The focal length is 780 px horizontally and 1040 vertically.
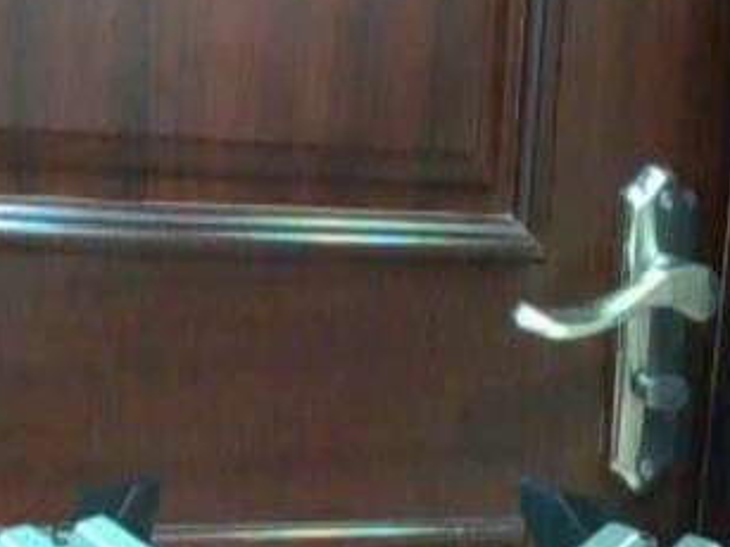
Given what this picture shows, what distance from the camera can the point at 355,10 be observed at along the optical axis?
416mm

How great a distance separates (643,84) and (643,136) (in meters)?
0.022

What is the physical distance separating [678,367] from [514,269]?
106 mm

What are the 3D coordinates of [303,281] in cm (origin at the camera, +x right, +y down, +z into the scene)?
(-3.5, 0.3, 42.8)

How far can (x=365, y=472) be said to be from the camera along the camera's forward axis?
452 millimetres

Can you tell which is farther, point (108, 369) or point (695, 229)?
point (695, 229)

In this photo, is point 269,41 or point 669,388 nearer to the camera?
point 269,41

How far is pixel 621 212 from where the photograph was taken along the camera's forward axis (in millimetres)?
461

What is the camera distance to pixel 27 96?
0.386 m

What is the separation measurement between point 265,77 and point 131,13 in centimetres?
7.4

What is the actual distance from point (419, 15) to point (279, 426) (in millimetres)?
188

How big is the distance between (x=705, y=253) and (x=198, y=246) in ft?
0.965

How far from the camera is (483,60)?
434 millimetres

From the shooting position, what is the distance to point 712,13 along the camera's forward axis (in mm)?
457

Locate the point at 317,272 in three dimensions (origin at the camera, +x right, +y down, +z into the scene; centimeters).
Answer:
(-2.7, -0.1, 42.9)

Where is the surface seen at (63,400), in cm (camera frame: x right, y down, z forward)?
(-16.4, 5.2, 41.0)

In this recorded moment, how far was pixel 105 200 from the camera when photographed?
402 millimetres

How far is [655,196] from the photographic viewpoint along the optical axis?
0.457 meters

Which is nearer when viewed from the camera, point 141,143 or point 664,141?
point 141,143

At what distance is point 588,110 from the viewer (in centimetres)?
45.0

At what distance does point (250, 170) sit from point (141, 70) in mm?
70
